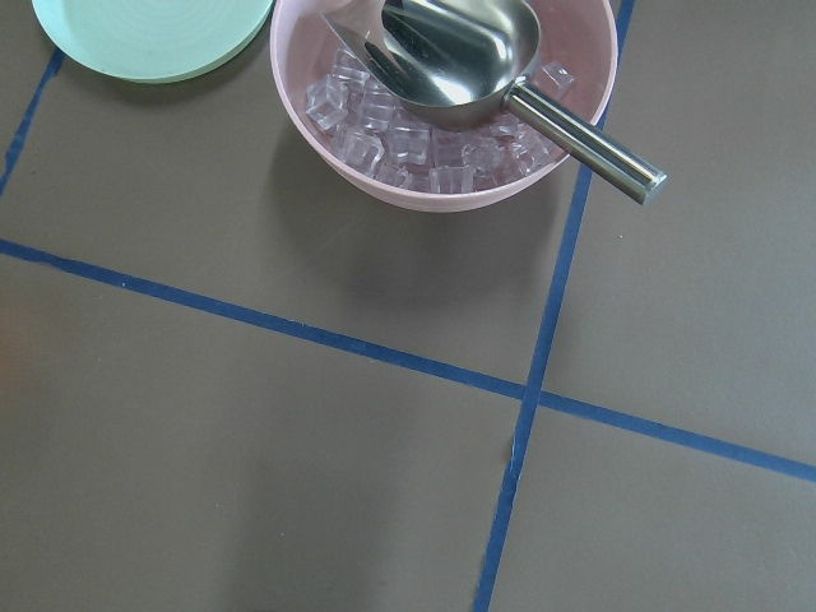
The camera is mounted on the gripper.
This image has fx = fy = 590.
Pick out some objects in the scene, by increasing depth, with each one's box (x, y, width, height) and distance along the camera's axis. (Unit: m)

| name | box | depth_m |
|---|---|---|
| metal ice scoop | [324, 0, 343, 204] | 0.342 |
| clear ice cube | [428, 166, 48, 28] | 0.368 |
| clear ice cube | [510, 129, 45, 47] | 0.368 |
| clear ice cube | [306, 75, 42, 58] | 0.369 |
| clear ice cube | [478, 112, 41, 26] | 0.370 |
| clear ice cube | [463, 135, 41, 41] | 0.371 |
| clear ice cube | [375, 162, 36, 27] | 0.372 |
| clear ice cube | [334, 126, 50, 51] | 0.373 |
| pink bowl | [270, 0, 347, 212] | 0.375 |
| clear ice cube | [385, 112, 46, 52] | 0.377 |
| clear ice cube | [332, 46, 38, 46] | 0.380 |
| clear ice cube | [358, 78, 40, 53] | 0.380 |
| clear ice cube | [542, 61, 34, 36] | 0.384 |
| light green plate | [33, 0, 240, 83] | 0.441 |

